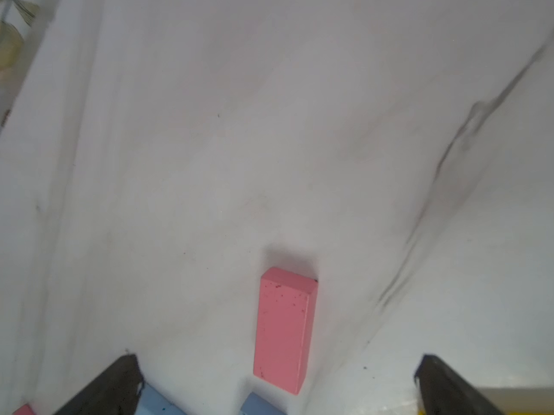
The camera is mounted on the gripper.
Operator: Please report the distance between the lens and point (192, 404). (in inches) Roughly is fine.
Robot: 9 in
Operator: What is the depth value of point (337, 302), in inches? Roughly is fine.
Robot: 6 in
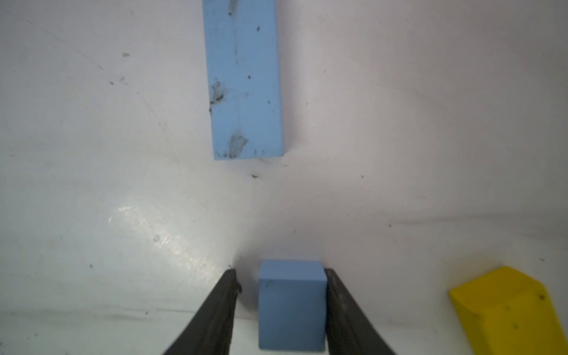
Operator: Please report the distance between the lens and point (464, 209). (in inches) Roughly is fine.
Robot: 4 in
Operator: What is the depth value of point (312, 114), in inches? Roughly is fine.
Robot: 4 in
